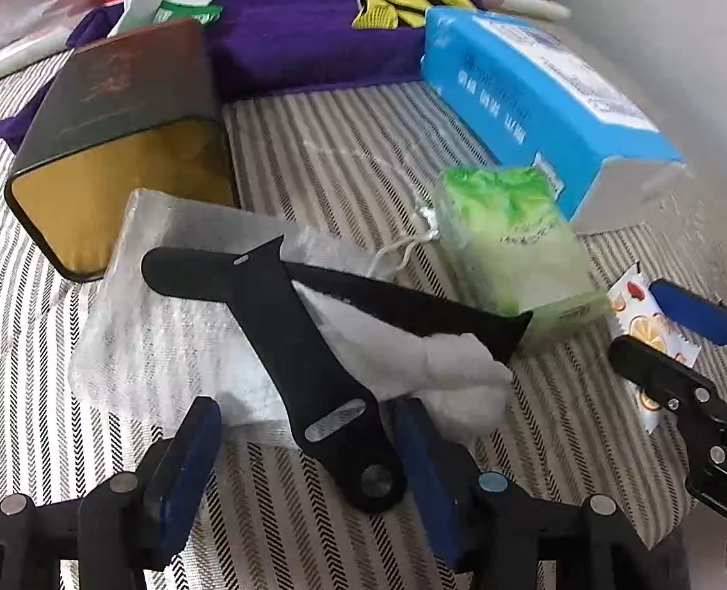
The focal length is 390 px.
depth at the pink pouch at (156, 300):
no pink pouch in view
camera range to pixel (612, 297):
164 mm
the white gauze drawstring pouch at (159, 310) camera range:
124 mm
